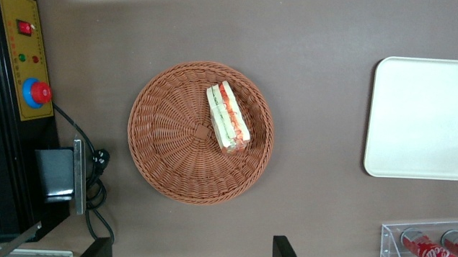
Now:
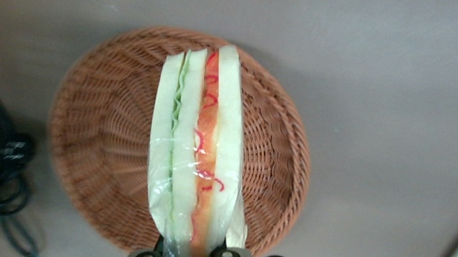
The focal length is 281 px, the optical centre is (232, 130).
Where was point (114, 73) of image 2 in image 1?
[157, 94]
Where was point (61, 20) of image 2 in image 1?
[121, 75]
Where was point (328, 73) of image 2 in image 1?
[267, 69]
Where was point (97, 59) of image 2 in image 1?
[150, 87]
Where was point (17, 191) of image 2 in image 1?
[97, 191]
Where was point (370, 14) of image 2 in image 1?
[277, 38]
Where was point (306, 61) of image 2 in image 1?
[254, 66]
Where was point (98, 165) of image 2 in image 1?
[153, 153]
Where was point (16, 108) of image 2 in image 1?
[94, 134]
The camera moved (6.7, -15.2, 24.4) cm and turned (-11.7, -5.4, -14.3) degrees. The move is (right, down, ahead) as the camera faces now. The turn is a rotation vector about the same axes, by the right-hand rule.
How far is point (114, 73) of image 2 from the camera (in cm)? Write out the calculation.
In image 1: (157, 94)
Lens distortion: small
Without the rotation = (157, 94) rotated by (11.7, 5.4, 14.3) degrees = (200, 20)
Parallax in x = 200 − 114 = 86 px
Pixels from centre = 200 − 232 = -32 px
Depth = (focal length × move right − pixels from centre × move ahead) / parallax = (281 × 6.7 − (-32) × 24.4) / 86 = (1882.7 − (-780.8)) / 86 = 2663.5 / 86 = 31.0 cm
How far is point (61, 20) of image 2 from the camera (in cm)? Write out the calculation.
In image 1: (121, 75)
Lens distortion: small
Without the rotation = (121, 75) rotated by (11.7, 5.4, 14.3) degrees = (168, -9)
Parallax in x = 168 − 61 = 107 px
Pixels from centre = 168 − 232 = -64 px
Depth = (focal length × move right − pixels from centre × move ahead) / parallax = (281 × 6.7 − (-64) × 24.4) / 107 = (1882.7 − (-1561.6)) / 107 = 3444.3 / 107 = 32.2 cm
